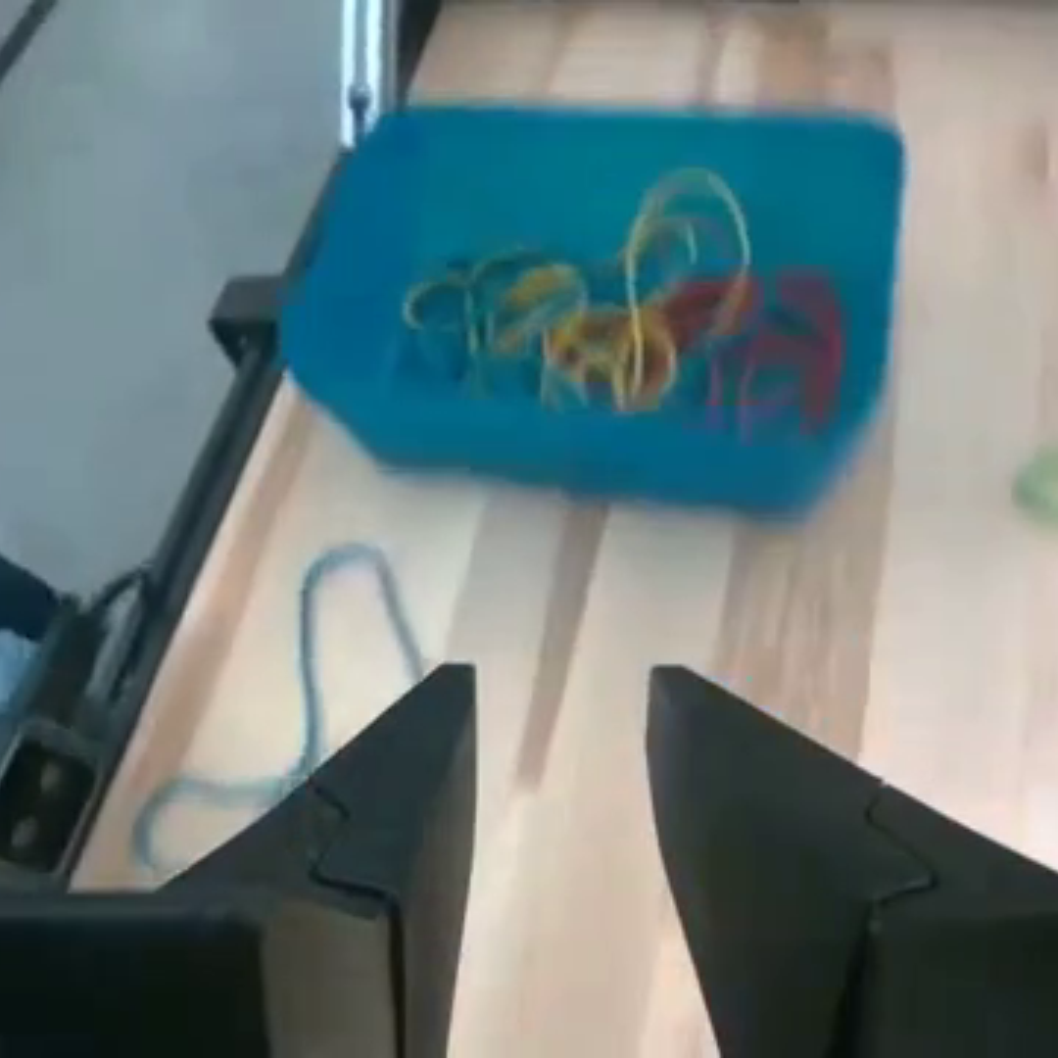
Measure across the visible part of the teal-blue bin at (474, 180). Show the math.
Physical span: about 13.2 cm
Edges: (572, 490), (605, 113)
Span in the image = sqrt((605 - 572)^2 + (490 - 113)^2) = 378 px
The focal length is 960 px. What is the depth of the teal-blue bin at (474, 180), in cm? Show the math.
Depth = focal length * physical span / span in the image = 960 * 13.2 / 378 = 33.5 cm
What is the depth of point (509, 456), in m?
0.321
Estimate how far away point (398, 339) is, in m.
0.375
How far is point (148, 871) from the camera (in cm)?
30.6
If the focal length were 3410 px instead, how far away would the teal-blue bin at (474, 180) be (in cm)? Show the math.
Depth = focal length * physical span / span in the image = 3410 * 13.2 / 378 = 119.1 cm
